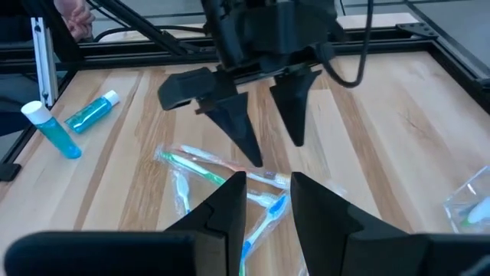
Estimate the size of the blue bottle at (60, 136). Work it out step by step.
True span ≈ 9.2 cm
Opposite edges: (28, 103), (79, 156)
Span in the image = sqrt((79 - 28)^2 + (156 - 103)^2) = 74 px
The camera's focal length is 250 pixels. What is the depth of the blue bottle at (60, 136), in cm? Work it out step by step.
Depth = focal length * true span / span in the image = 250 * 9.2 / 74 = 31.1 cm
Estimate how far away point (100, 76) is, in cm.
49.0
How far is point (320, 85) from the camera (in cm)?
44.5
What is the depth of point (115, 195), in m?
0.32
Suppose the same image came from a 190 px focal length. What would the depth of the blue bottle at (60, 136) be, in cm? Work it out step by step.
Depth = focal length * true span / span in the image = 190 * 9.2 / 74 = 23.6 cm
